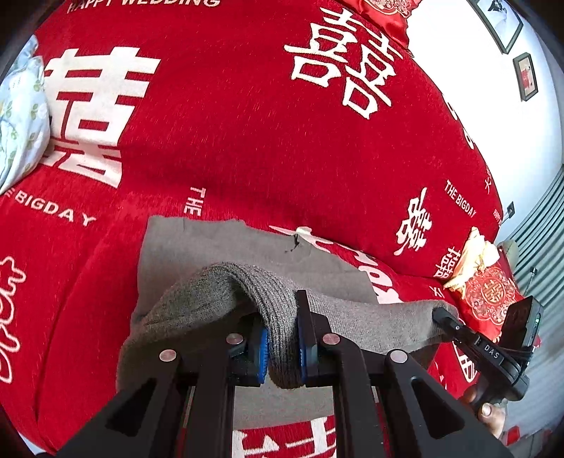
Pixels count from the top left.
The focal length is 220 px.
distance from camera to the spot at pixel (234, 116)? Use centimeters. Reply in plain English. From where the picture was taken, the spot at pixel (234, 116) is about 32.2 centimeters away.
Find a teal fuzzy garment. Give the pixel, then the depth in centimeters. I'd need a view that shows the teal fuzzy garment, and this one doesn't.
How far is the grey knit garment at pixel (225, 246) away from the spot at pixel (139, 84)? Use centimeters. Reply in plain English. In the real scene, the grey knit garment at pixel (225, 246) and the spot at pixel (139, 84) are separated by 35.8 centimeters, point to point.
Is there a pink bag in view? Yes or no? No
